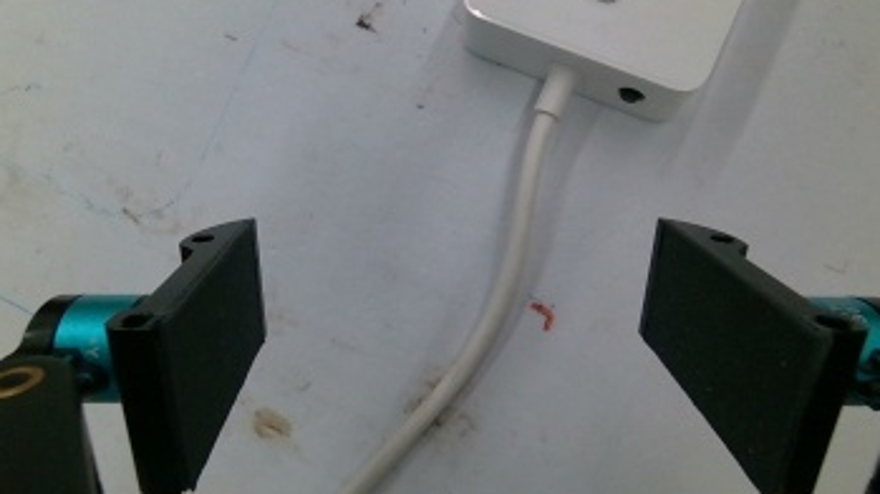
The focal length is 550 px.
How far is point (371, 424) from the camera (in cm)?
20.9
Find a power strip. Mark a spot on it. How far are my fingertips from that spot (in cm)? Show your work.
Where the fingertips would meet: pixel (455, 256), depth ≈ 11.2 cm
Power strip: pixel (619, 13), depth ≈ 18.2 cm
Forward = object depth − fingertip depth = 18.2 − 11.2 = 7.0 cm
Right of the fingertips ≈ 6.1 cm
Down from the fingertips ≈ -8.0 cm
Straight-line distance = √(forward² + right² + down²) = √(7.0² + 6.1² + (-8.0)²) = 12.3 cm
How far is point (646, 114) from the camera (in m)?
0.20
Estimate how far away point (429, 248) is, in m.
0.21
